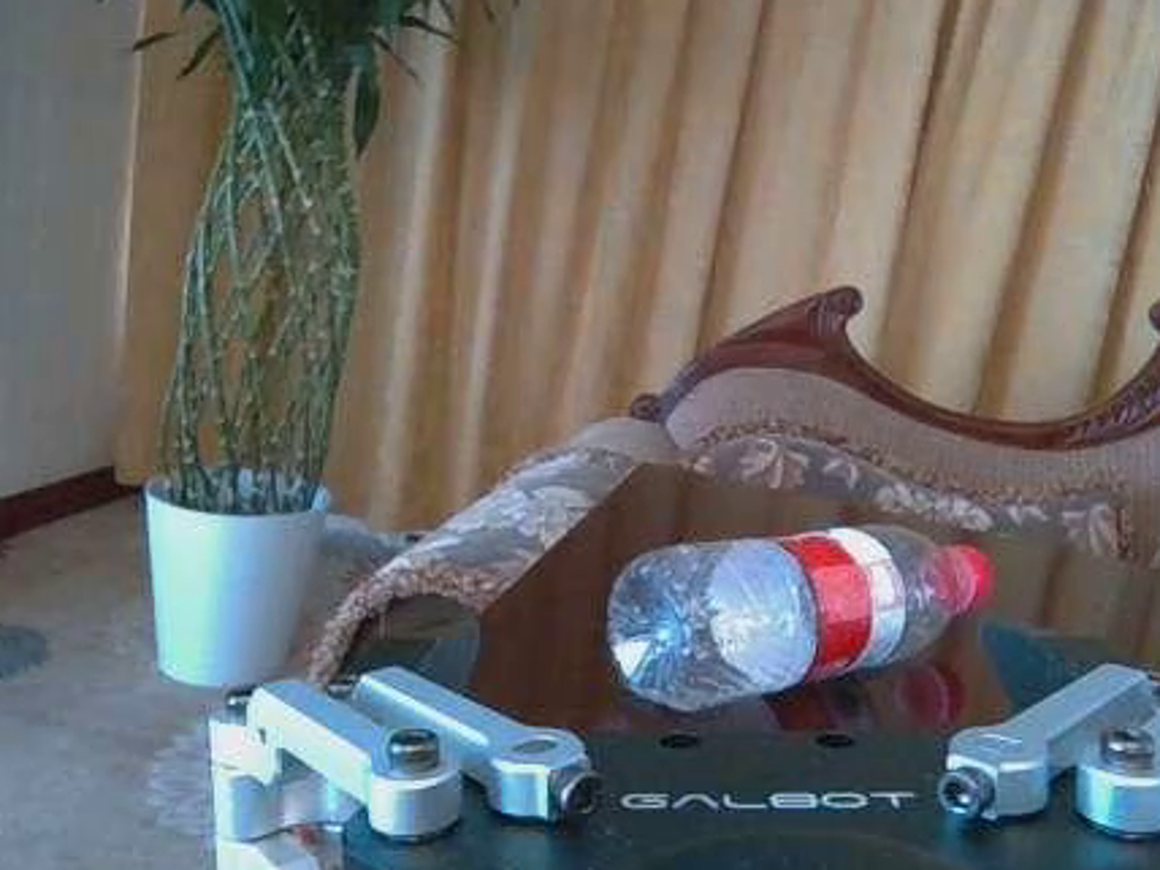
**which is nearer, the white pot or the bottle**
It's the bottle.

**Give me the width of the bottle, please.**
roughly 58 millimetres

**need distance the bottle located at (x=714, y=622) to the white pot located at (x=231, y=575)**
About 1726 millimetres, straight-line.

